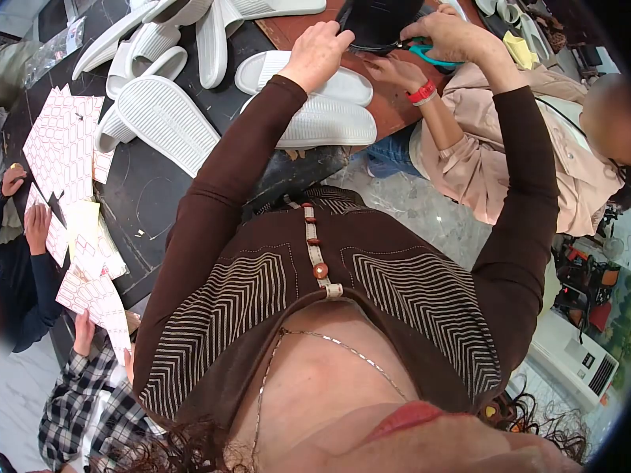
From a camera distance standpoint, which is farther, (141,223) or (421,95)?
(141,223)

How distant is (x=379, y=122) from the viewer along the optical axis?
1.640 feet

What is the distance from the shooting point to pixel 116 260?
17.66 inches

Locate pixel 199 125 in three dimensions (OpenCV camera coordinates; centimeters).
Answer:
(-20.9, -20.7, 37.5)

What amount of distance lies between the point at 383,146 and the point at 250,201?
489 mm

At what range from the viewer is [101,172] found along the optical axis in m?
0.402

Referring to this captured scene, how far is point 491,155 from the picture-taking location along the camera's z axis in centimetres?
34.5

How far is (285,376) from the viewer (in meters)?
0.146

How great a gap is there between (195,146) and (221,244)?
0.256 metres

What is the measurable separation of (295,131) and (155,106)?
255 millimetres

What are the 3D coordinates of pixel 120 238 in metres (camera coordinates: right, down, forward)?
(-0.473, 0.003, 0.451)

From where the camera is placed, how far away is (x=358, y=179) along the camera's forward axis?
56.27 inches

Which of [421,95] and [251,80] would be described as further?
[251,80]

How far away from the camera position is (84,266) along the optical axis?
426 mm

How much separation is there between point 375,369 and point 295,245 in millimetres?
136

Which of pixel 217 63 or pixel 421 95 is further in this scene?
pixel 421 95

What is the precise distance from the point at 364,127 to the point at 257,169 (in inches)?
10.67

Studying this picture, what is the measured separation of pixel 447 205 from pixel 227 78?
165.6 cm

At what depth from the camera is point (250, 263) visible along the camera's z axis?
0.222m

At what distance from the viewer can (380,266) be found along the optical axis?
0.222 m

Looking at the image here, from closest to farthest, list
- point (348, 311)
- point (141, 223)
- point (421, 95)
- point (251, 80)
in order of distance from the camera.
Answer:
point (348, 311) < point (421, 95) < point (251, 80) < point (141, 223)

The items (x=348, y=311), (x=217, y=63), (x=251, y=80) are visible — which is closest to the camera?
(x=348, y=311)

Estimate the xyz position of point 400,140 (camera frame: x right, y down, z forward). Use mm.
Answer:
(268, -293, 675)
